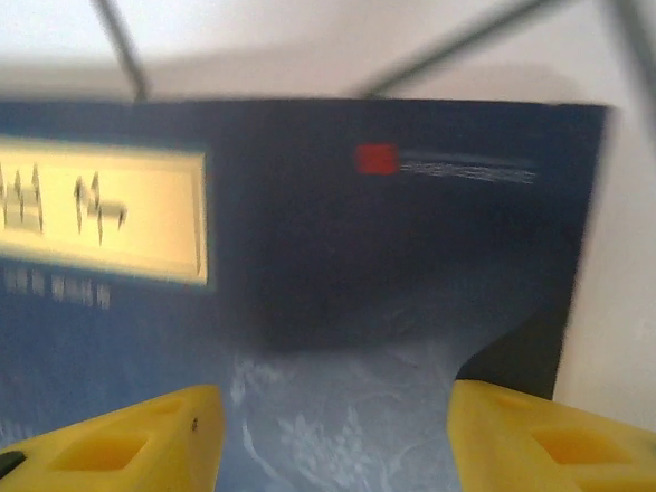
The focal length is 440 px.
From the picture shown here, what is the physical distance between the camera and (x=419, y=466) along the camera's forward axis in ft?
0.332

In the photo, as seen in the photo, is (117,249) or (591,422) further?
(117,249)

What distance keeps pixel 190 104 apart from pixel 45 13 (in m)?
0.062

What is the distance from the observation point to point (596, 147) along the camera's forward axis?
0.261 feet

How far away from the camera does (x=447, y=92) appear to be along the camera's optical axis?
0.088 meters

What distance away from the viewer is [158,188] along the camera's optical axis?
106 millimetres

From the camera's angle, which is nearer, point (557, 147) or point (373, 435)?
point (557, 147)

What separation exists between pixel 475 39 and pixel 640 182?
0.040 m

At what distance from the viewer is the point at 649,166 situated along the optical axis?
0.078m

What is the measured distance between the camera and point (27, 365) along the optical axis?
0.136 meters

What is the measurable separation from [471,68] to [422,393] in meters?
0.068

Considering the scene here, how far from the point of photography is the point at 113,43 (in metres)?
0.115

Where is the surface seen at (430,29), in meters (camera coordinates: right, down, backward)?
(0.020, -0.043, -0.086)

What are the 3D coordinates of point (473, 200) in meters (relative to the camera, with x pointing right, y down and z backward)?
(0.028, -0.009, -0.086)

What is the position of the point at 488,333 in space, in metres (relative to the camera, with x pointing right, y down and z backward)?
(0.033, 0.018, -0.090)

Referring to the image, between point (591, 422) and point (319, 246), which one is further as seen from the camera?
point (319, 246)

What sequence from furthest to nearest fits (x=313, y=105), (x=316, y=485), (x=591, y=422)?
(x=316, y=485) → (x=313, y=105) → (x=591, y=422)

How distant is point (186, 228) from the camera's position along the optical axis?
10.6 centimetres

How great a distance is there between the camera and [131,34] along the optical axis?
4.41 inches

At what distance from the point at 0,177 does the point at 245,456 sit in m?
0.103

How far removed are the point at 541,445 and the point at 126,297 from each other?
0.101m

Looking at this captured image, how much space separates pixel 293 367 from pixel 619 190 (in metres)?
0.077

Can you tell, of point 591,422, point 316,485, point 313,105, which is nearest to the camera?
point 591,422
